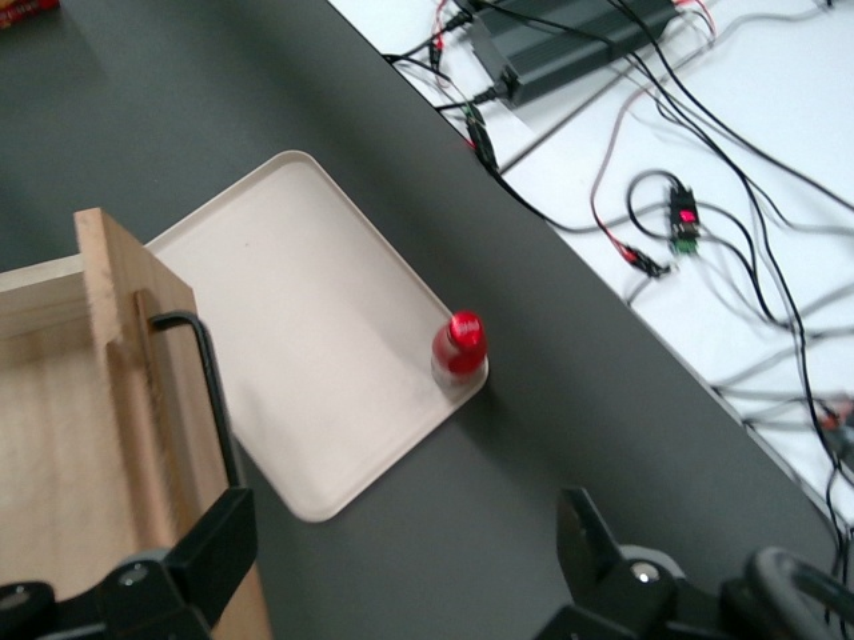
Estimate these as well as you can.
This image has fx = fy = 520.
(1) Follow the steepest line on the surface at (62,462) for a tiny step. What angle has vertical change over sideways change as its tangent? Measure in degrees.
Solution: 3
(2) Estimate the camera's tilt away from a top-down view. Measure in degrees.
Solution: 14
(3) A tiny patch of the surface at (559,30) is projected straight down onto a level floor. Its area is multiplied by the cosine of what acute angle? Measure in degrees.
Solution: 3
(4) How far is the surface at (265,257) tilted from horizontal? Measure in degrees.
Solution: 1
